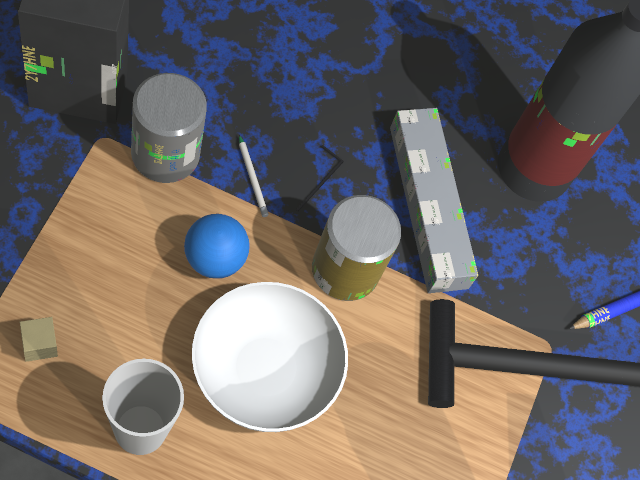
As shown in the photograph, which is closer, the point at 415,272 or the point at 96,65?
the point at 96,65

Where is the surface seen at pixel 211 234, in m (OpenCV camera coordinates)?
(-0.108, -0.005, 1.198)

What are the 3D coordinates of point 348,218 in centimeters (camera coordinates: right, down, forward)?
(2.8, -2.1, 118.0)

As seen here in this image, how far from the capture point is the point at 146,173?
1.273 m

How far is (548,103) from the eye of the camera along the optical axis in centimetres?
121.2

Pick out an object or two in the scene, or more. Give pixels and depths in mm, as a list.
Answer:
- bowl [269, 357]: 1219 mm
- hex key [324, 180]: 1316 mm

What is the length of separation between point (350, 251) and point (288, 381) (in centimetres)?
15.3

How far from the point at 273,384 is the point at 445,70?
1.450ft

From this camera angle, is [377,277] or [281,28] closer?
[377,277]

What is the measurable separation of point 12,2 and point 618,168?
2.354 feet

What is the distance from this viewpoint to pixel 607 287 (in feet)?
4.332

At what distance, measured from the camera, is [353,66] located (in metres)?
1.387

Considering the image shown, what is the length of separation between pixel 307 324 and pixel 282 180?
175 millimetres

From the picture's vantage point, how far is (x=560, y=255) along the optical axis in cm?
132.8

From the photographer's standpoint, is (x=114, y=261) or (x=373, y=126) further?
(x=373, y=126)

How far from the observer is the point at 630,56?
1.118m

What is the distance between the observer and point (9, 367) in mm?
1177

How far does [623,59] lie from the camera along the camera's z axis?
3.674ft
